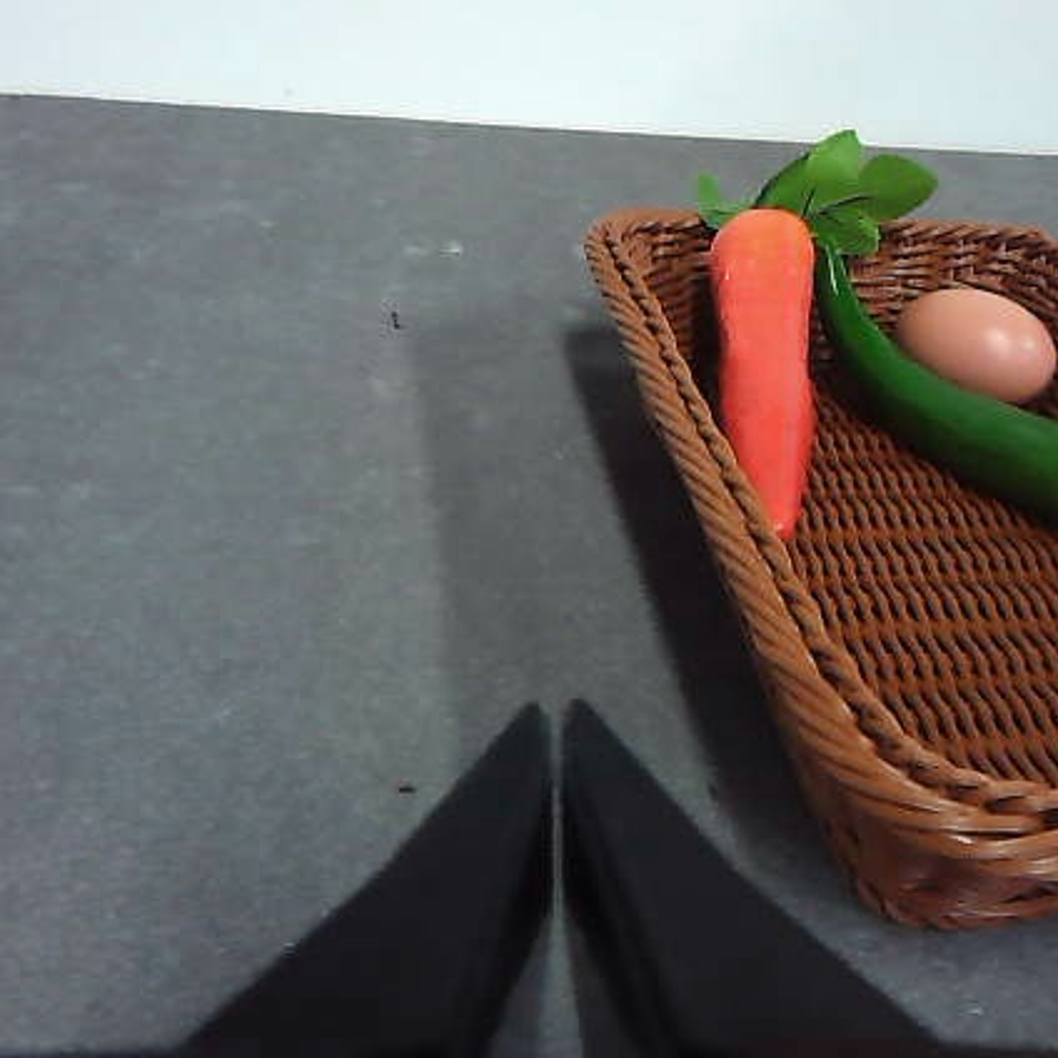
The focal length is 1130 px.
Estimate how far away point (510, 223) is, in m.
0.592
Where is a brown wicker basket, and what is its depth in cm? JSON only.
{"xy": [991, 682], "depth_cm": 30.7}
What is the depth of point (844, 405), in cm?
42.4
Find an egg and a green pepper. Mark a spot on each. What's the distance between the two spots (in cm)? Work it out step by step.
Egg: at (974, 340), depth: about 41.8 cm
Green pepper: at (991, 440), depth: about 37.4 cm
Offset in the image plane: about 3.9 cm
Depth offset = 41.8 - 37.4 = 4.4 cm
Distance = sqrt(offset in the image plane^2 + depth offset^2) = sqrt(3.9^2 + 4.4^2) = 5.9 cm
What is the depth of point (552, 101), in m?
0.737
